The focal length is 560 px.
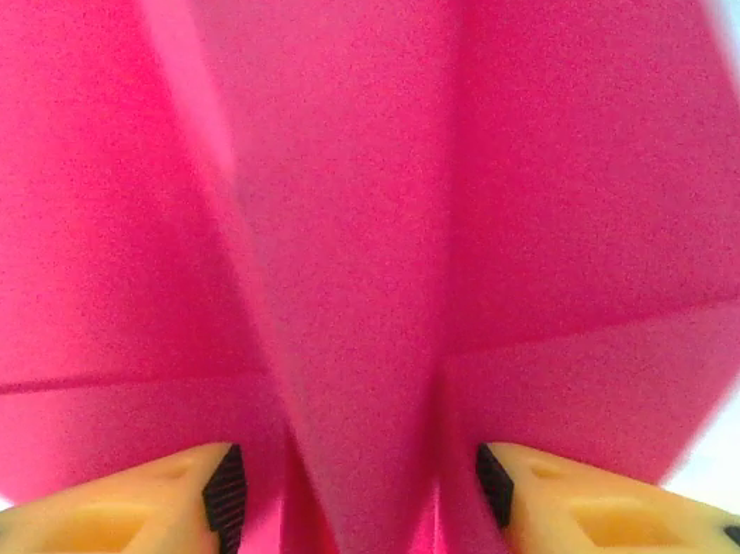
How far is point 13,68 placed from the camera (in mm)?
69

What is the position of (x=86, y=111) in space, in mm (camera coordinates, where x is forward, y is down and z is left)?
(73, -23, 39)

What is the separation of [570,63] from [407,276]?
0.038m

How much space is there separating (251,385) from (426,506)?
0.036 m

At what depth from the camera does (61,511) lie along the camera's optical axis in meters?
0.069

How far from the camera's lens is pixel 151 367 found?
0.274ft

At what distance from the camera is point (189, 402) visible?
8.6cm

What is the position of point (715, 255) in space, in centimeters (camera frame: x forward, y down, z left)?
(8.2, -0.3, -5.1)

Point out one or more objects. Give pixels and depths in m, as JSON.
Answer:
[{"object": "plane", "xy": [358, 270], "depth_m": 0.073}]

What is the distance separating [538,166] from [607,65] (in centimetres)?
1.7

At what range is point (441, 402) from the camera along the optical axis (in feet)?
0.295

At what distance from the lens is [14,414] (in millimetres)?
77

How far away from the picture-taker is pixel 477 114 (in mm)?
82

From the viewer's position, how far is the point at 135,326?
8.1 cm
